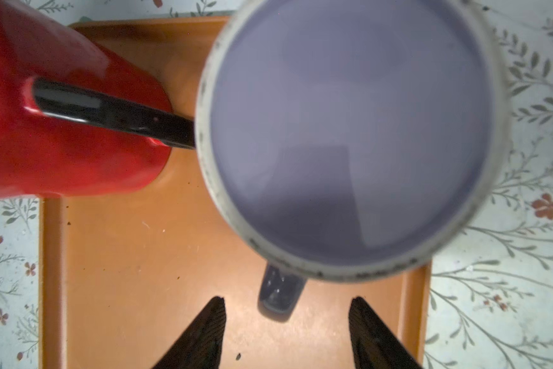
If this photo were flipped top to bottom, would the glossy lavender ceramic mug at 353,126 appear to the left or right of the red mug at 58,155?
Right.
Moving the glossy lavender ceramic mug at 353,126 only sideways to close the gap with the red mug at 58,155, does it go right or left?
Left.
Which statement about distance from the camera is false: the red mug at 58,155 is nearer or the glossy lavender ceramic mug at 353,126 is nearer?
The red mug is nearer.
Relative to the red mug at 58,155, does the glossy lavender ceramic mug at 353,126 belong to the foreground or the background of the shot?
The foreground.
